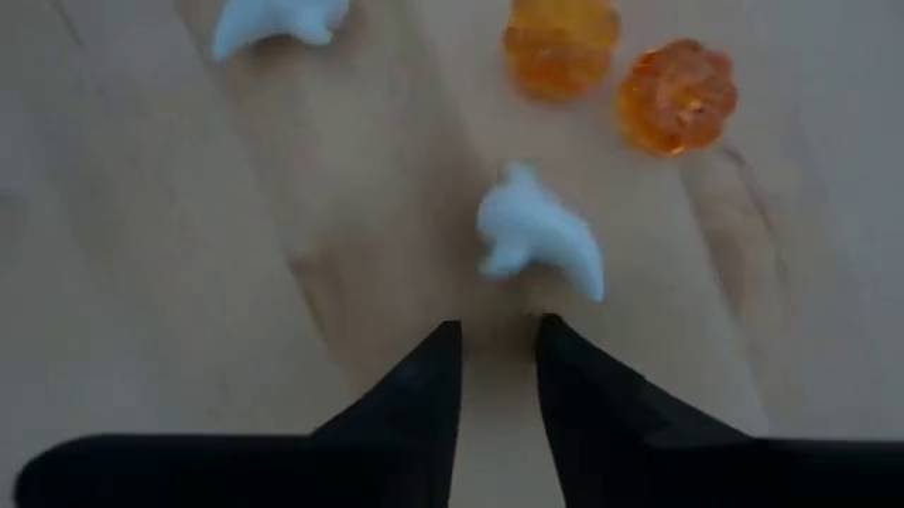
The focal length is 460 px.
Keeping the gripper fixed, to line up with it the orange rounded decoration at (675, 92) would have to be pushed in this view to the left.
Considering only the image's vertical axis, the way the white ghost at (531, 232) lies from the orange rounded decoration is down.
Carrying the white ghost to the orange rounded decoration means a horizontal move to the right in the frame.
